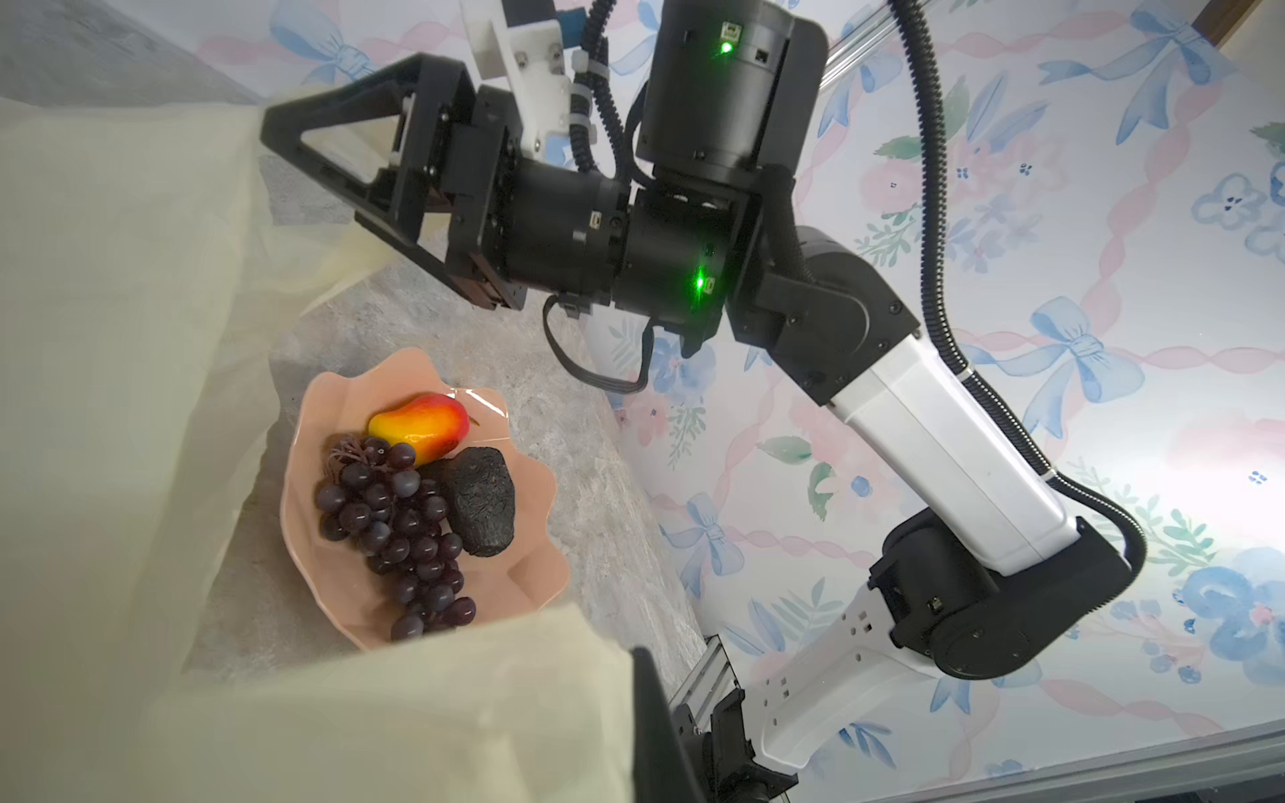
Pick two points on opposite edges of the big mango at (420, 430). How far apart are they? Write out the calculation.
True size: about 4.9 cm
Endpoints: (409, 402), (433, 460)
Size in the image = sqrt((433 - 409)^2 + (460 - 402)^2) = 63 px
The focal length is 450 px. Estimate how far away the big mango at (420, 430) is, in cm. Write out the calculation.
Depth = focal length * true size / size in the image = 450 * 4.9 / 63 = 35.0 cm
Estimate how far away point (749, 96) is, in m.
0.184
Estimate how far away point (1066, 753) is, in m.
0.600
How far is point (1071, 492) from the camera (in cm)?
27.4
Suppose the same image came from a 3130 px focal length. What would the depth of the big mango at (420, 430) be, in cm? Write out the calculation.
Depth = focal length * true size / size in the image = 3130 * 4.9 / 63 = 243.4 cm
